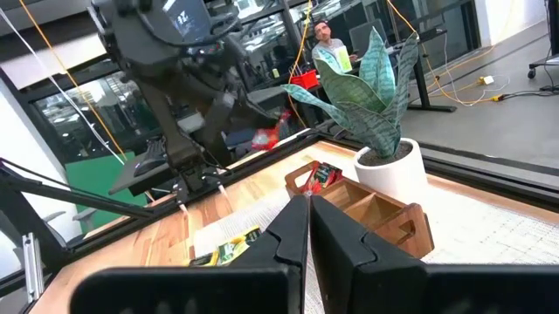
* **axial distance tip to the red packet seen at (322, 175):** 33.0 cm.
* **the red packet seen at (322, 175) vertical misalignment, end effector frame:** 13.4 cm down.
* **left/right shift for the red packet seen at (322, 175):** 5.0 cm to the right.
